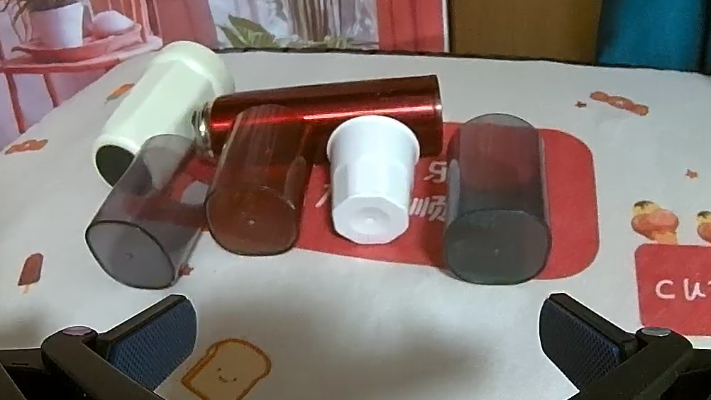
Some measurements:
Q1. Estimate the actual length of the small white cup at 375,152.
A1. About 3.4 in

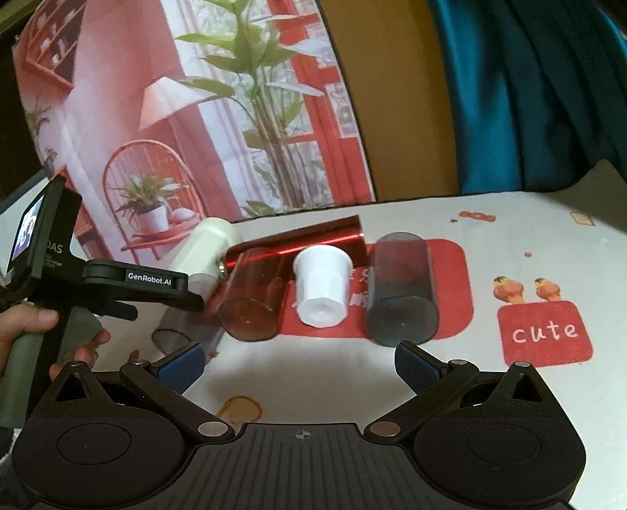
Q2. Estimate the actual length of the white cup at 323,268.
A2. About 3.4 in

